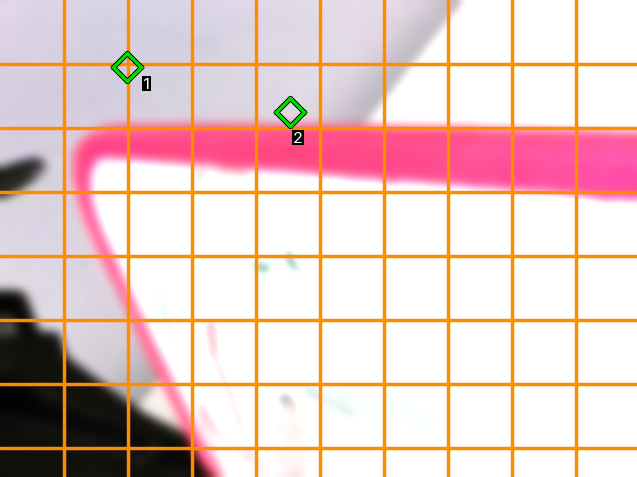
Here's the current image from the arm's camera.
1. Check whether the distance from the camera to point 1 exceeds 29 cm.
Yes
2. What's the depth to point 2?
Close to 61.7 cm.
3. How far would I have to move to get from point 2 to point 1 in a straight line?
~13.1 cm
